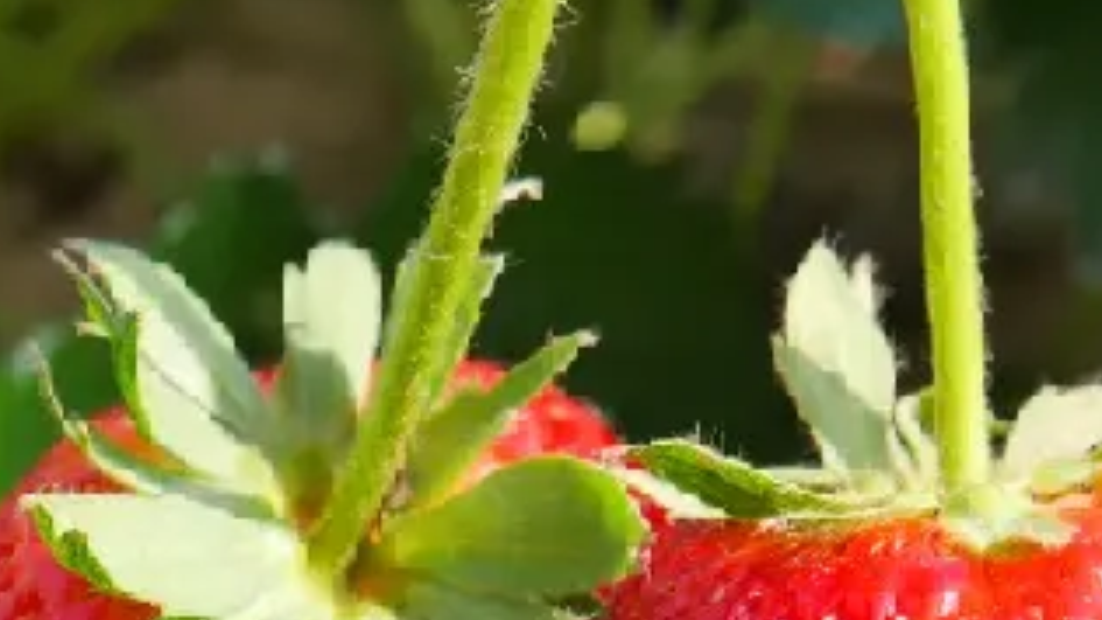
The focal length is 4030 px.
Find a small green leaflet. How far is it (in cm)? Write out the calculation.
Position in the image: (841, 362)
Edge pixels: (816, 243), (865, 471)
Size in the image = √((865 − 816)² + (471 − 243)²) = 233 px
Physical size ≈ 1.0 cm
Depth = focal length × physical size ÷ size in the image = 4030 × 1.0 ÷ 233 = 17.3 cm
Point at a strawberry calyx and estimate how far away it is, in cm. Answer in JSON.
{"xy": [904, 453], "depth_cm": 17.8}
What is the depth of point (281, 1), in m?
0.32
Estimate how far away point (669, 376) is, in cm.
26.7
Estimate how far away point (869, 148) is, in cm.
29.6
